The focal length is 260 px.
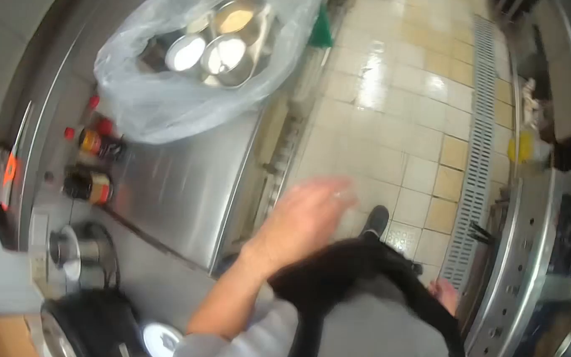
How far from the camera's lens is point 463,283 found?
1197 millimetres

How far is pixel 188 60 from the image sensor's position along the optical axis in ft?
1.989

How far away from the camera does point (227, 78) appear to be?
1.892 ft

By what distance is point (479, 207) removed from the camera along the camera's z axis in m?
1.283

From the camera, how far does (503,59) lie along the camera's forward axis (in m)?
1.246

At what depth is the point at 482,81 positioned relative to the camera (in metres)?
1.320

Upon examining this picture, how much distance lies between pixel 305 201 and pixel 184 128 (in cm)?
39.9

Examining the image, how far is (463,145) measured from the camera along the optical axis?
1349 mm

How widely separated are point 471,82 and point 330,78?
1006 millimetres

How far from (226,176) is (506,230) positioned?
1126 millimetres

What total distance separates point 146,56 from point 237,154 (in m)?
0.401

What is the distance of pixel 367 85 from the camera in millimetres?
1485

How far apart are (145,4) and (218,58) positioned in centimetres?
24.2

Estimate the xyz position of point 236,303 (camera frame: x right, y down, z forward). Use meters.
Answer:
(-0.072, 0.176, 0.329)

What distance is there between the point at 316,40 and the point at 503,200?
1.534 m

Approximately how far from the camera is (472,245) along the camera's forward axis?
1244mm

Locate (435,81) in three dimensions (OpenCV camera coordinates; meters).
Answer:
(0.977, -0.628, 1.389)

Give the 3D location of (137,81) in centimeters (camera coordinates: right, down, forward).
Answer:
(-36.7, -22.1, 51.8)
